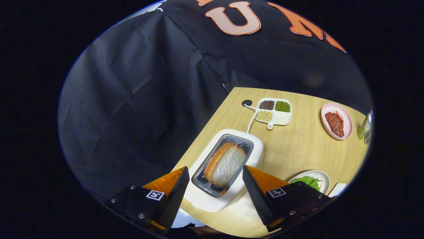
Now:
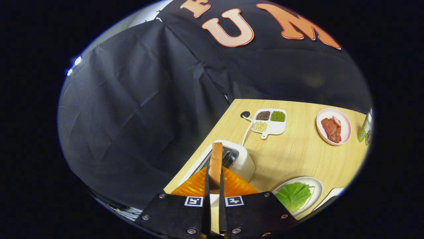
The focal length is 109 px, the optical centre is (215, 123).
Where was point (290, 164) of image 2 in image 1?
[298, 156]
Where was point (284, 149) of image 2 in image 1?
[291, 140]
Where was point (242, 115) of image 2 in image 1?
[244, 104]
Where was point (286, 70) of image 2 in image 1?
[290, 62]
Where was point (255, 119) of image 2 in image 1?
[259, 108]
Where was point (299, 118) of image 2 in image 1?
[303, 110]
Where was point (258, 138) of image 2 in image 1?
[263, 128]
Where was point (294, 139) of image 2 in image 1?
[300, 131]
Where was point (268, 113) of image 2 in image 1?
[272, 102]
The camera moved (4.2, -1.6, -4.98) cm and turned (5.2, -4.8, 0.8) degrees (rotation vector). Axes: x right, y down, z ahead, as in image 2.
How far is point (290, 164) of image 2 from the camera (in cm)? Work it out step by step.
Match in image 1: (298, 156)
Lens distortion: too large to triangulate
Depth by eye ≈ 28.1 cm
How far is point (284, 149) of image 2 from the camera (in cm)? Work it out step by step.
Match in image 1: (291, 140)
Lens distortion: too large to triangulate
Depth by eye ≈ 33.5 cm
